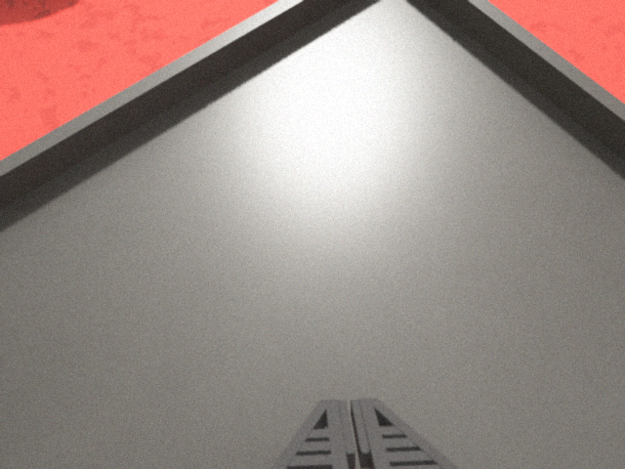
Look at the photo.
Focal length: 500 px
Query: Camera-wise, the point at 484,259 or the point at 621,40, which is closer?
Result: The point at 484,259, I think.
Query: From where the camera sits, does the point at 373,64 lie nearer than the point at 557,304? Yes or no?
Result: No.
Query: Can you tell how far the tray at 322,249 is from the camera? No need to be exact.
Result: 8 inches or so.
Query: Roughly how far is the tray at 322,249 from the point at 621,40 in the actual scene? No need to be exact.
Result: I'd say 7 inches.
